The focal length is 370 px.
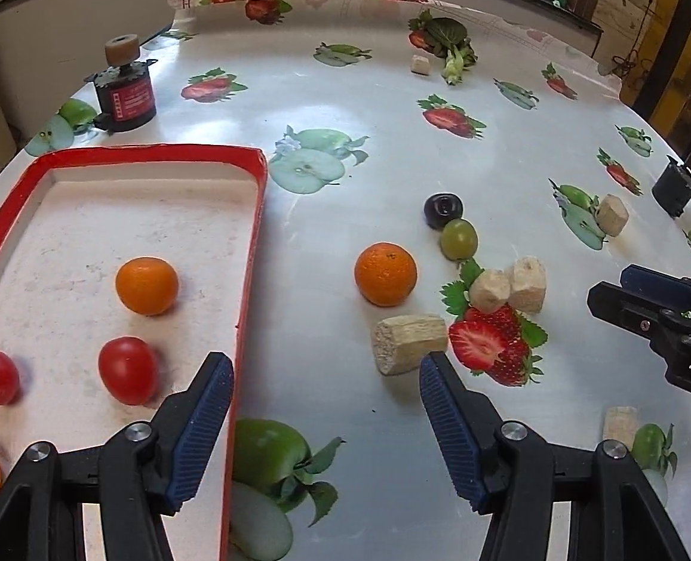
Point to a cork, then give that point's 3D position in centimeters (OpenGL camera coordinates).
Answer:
(408,344), at (3.1, -3.1, -17.9)

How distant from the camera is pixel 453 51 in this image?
0.445 m

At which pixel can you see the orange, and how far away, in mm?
(384,273), 199 mm

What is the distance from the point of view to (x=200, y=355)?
0.182 meters

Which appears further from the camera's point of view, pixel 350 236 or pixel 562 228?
pixel 562 228

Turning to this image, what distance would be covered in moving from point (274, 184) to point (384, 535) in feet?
0.789

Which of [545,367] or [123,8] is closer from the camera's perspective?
[545,367]

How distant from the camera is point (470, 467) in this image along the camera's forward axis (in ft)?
0.239

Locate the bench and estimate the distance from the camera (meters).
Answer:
(374,123), 0.334 meters

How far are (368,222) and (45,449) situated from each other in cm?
23.1

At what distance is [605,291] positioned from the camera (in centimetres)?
14.9

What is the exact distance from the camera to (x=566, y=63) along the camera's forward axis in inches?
20.50

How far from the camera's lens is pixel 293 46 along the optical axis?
441mm

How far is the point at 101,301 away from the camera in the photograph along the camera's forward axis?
0.188 metres

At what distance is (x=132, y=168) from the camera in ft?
0.793

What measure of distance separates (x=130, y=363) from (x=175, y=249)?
92 millimetres

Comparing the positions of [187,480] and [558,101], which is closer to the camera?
[187,480]

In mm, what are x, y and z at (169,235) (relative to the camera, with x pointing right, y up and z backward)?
(-115, 29, -222)

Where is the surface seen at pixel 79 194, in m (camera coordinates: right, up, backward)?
(-0.211, 0.066, -0.232)

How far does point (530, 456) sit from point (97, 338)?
211mm
